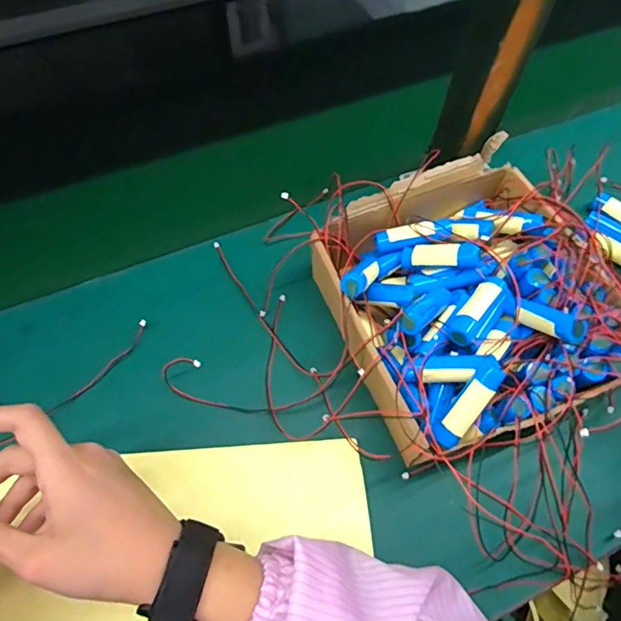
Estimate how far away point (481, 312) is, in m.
0.38
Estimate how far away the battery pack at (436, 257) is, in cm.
42.3
